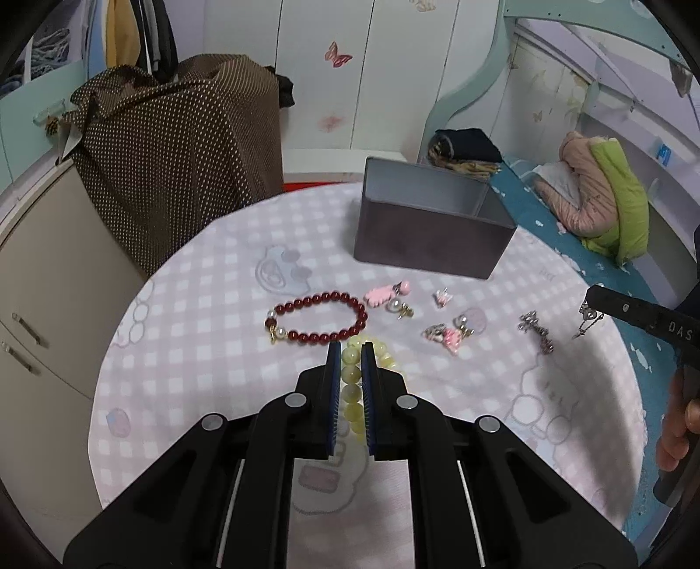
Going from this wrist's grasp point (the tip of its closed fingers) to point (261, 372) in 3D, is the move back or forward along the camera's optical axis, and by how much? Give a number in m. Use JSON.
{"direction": "forward", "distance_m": 0.038}

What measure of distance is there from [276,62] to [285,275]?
118.1 cm

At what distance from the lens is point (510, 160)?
1.297 m

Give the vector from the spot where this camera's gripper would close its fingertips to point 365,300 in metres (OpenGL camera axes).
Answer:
(0.013, 0.019, -0.089)

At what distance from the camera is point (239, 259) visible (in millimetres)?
237

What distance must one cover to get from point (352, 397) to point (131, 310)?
0.212 metres

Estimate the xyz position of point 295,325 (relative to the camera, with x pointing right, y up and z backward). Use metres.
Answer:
(-0.041, -0.033, -0.197)

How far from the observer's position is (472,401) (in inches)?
6.54

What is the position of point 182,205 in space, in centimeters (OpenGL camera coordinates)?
(-40.5, 18.5, -53.8)

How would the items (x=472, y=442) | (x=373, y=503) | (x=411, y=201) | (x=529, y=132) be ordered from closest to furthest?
(x=472, y=442) → (x=373, y=503) → (x=411, y=201) → (x=529, y=132)

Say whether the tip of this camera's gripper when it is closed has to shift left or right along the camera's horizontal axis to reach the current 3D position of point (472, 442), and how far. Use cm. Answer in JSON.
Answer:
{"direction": "right", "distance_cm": 3.7}

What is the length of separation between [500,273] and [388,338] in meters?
0.159

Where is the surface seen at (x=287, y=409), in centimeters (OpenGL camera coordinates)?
(-1.9, -3.9, -7.4)

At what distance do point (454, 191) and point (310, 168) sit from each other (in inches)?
35.53

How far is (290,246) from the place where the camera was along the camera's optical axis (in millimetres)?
255

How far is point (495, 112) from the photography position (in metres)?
1.112

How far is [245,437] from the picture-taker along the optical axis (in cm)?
6.7

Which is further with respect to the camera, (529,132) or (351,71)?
(529,132)

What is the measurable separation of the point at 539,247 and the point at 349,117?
1.137m

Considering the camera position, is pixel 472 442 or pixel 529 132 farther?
pixel 529 132

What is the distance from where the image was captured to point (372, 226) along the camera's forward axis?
0.218 m

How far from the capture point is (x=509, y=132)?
120.0 centimetres

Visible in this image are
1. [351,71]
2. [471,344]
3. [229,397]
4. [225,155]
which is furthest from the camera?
[351,71]

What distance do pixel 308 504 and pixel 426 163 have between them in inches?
55.49

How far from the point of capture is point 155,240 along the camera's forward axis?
62.6cm

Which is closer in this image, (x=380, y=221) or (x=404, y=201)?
(x=380, y=221)

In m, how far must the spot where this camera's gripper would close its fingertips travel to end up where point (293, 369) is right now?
0.063
